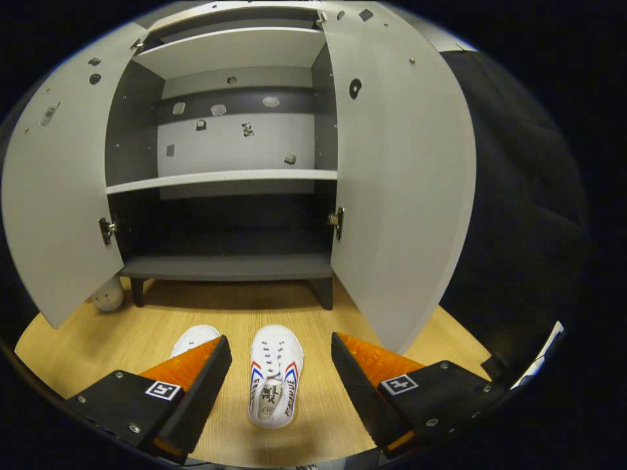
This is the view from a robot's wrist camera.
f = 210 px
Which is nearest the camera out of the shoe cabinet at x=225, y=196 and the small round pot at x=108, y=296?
The small round pot.
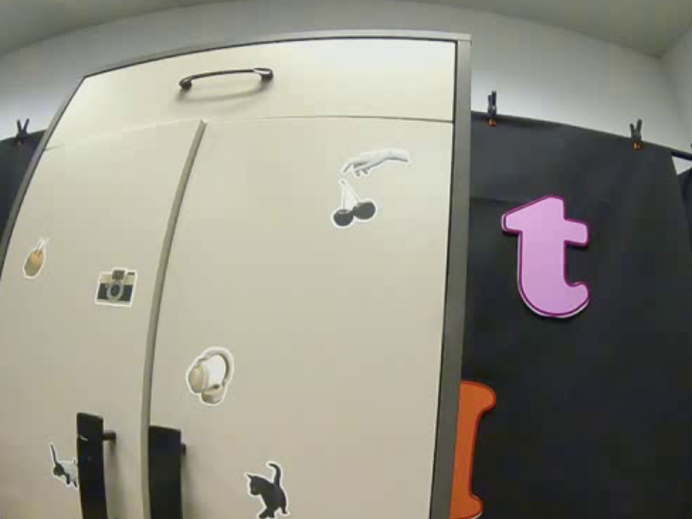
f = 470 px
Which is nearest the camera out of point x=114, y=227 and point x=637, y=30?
Point x=114, y=227.
